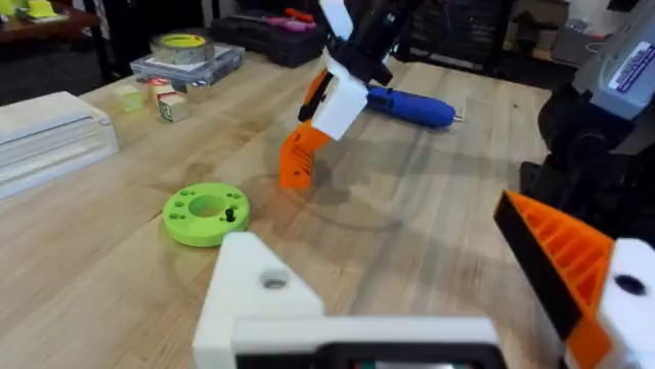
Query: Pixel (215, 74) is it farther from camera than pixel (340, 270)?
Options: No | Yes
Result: Yes
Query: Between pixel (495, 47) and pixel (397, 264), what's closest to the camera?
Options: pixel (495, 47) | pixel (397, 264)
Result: pixel (397, 264)
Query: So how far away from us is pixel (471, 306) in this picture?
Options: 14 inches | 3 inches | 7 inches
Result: 14 inches
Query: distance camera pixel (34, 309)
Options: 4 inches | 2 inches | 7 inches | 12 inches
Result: 12 inches
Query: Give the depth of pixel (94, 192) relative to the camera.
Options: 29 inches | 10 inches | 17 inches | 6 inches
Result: 17 inches
